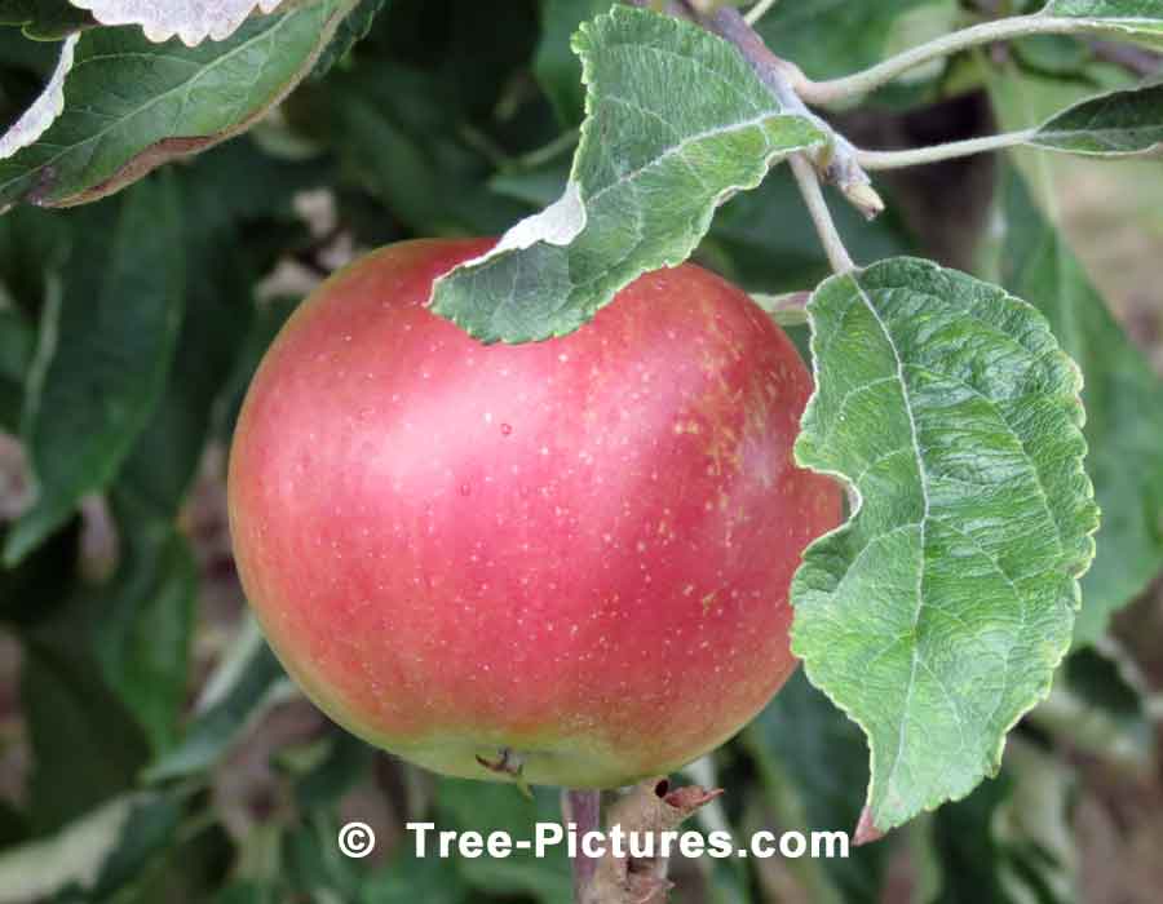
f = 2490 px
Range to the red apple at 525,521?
30.7 cm.
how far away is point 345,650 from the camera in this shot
32.1 cm.
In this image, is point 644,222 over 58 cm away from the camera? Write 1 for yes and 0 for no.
0
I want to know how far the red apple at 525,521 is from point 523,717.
2.8 cm.
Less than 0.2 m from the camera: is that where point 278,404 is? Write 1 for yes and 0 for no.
0
